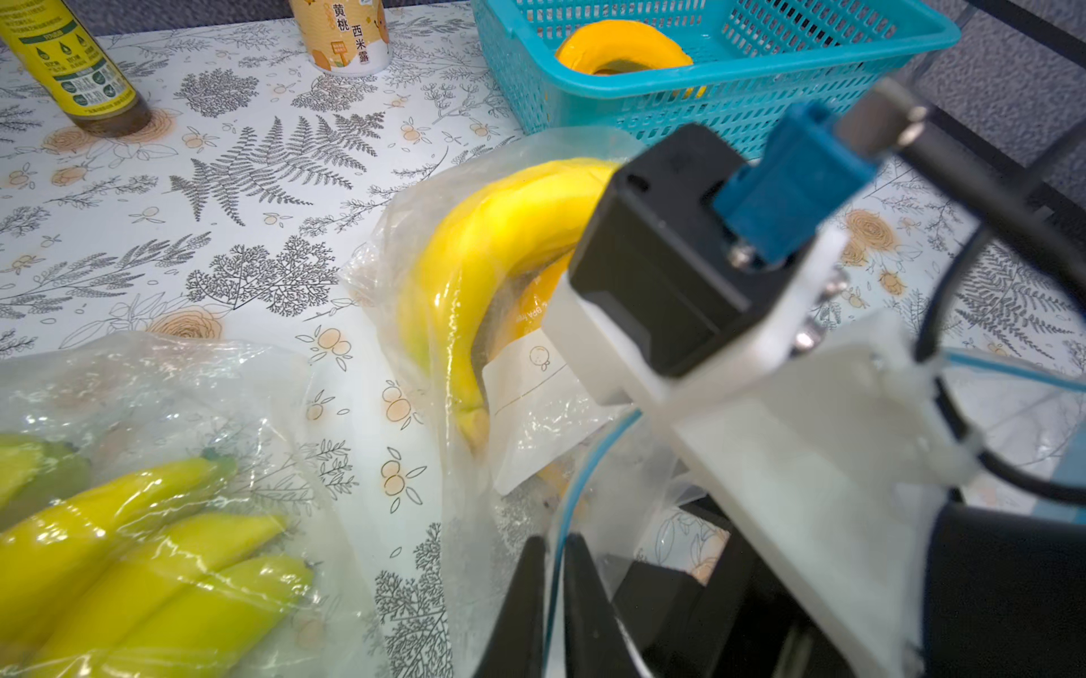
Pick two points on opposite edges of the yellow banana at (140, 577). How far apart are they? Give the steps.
Actual span ≈ 2.1 cm
Edge pixels: (124, 555), (161, 605)
Apparent span = √((161 - 124)² + (605 - 555)²) = 62 px
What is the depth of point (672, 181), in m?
0.063
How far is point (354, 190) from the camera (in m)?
0.281
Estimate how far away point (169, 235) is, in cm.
24.4
